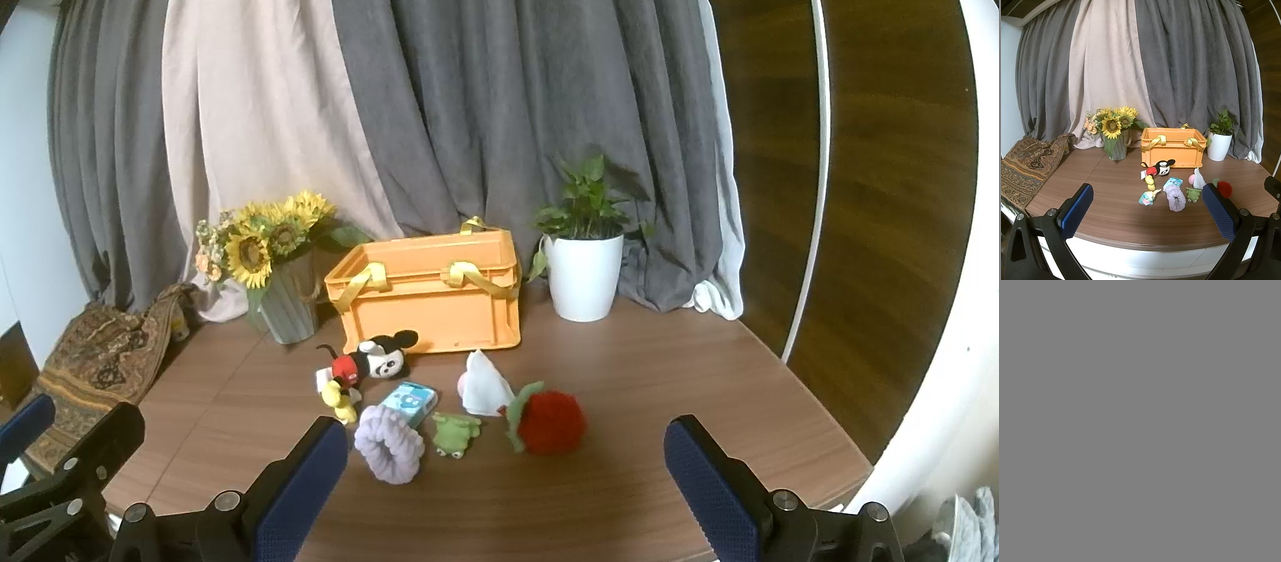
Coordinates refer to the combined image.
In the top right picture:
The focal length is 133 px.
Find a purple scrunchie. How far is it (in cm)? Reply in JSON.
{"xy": [1176, 197], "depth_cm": 35.3}
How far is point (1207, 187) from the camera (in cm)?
10.0
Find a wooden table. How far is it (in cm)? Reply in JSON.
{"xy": [1111, 207], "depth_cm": 38.7}
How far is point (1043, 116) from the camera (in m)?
0.73
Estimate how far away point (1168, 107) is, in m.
0.69
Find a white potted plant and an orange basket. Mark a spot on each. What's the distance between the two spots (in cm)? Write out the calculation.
White potted plant: pixel (1219, 144), depth ≈ 58.8 cm
Orange basket: pixel (1172, 148), depth ≈ 55.9 cm
Difference across the image ≈ 25.2 cm
Depth difference = 58.8 − 55.9 = 2.9 cm
Distance = √(difference across the image² + depth difference²) = √(25.2² + 2.9²) = 25.4 cm
